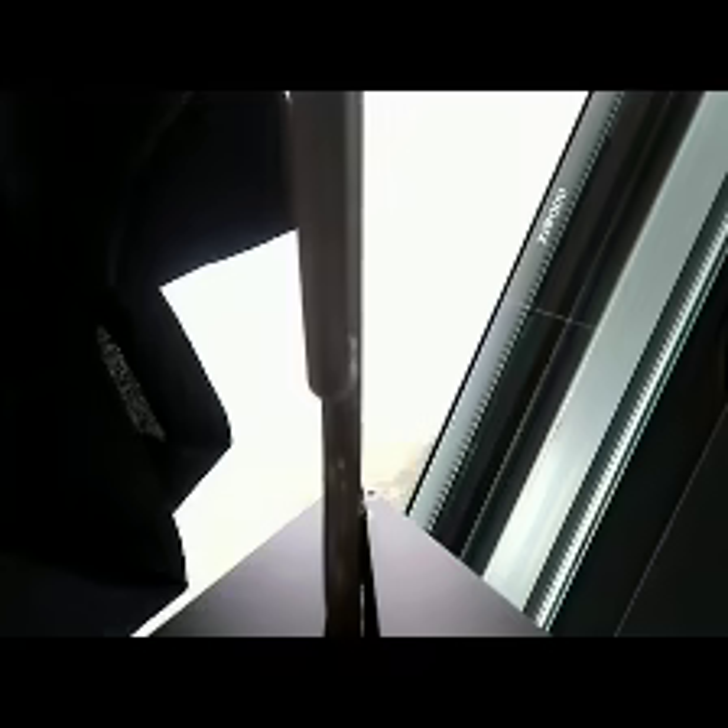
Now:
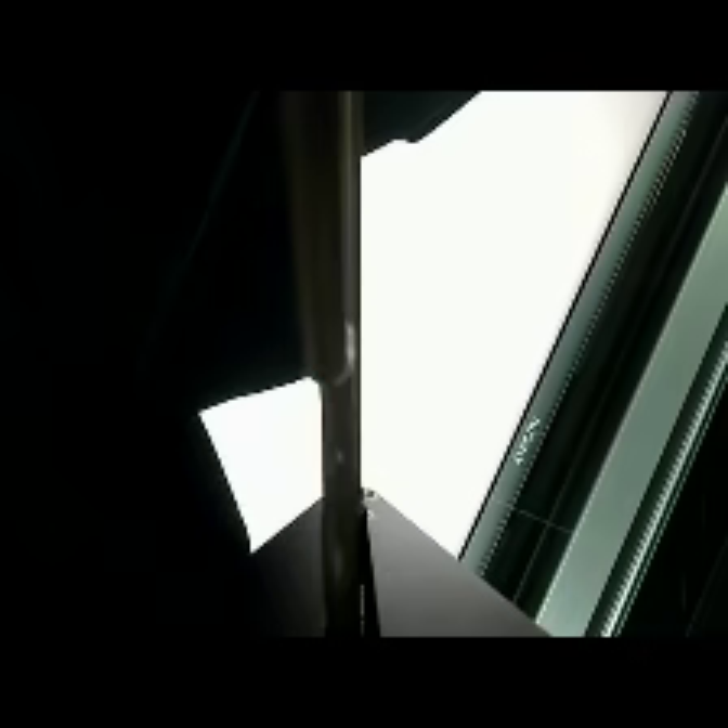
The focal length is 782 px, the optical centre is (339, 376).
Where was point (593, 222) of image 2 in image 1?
out of view
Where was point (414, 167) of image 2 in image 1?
out of view
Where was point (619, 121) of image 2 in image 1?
out of view
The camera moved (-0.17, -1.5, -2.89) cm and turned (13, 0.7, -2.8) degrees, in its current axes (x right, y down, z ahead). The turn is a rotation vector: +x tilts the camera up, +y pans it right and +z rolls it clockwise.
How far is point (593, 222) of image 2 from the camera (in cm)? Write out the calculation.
In image 1: out of view, so can't triangulate
Depth: about 33.8 cm
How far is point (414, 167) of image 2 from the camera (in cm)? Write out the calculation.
In image 1: out of view, so can't triangulate
Depth: about 31.9 cm
